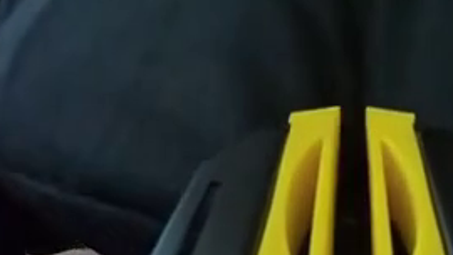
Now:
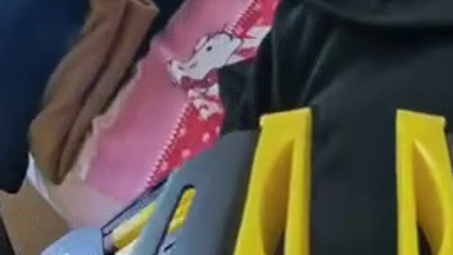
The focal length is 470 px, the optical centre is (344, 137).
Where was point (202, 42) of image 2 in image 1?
out of view
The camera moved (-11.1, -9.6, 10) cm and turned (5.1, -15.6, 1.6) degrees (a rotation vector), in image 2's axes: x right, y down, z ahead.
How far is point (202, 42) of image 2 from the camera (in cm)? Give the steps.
In image 1: out of view, so can't triangulate
Estimated depth ≈ 39.3 cm
